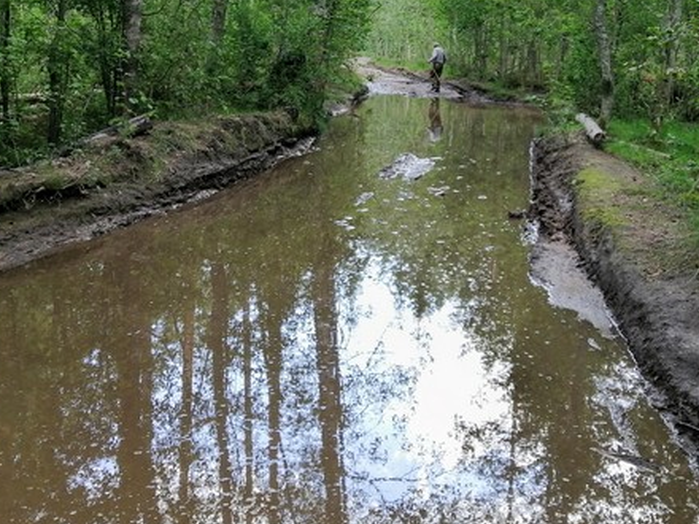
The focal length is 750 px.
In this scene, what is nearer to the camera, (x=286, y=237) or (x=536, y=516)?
(x=536, y=516)

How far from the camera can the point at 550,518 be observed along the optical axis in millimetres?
4161

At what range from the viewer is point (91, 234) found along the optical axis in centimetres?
902

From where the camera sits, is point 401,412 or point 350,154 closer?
point 401,412

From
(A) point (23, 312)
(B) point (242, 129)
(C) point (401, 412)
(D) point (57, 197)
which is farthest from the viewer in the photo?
(B) point (242, 129)

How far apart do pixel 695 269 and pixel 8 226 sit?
23.1 feet

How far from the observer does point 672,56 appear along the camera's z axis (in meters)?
12.6

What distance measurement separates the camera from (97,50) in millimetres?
10668

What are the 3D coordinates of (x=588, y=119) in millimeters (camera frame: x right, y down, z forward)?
(4845, -2880, 14688)

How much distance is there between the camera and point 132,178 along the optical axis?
1020 centimetres

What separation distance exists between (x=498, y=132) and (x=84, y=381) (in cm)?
1495

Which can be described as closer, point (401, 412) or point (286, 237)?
point (401, 412)

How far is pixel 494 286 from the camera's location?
25.1 ft

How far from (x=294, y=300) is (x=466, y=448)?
9.37 feet

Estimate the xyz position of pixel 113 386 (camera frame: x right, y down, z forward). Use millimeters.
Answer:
(-1660, 861, 5496)

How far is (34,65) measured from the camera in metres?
10.3

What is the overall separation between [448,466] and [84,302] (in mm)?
3997

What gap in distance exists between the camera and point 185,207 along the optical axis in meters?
10.6

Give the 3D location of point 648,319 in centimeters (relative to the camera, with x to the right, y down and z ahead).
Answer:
(249, 47, 618)

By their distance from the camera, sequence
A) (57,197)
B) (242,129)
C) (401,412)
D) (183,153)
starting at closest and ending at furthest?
(401,412) < (57,197) < (183,153) < (242,129)

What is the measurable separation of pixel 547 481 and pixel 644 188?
631 cm

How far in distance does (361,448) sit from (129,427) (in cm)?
148

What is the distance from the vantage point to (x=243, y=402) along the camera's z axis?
5313 millimetres
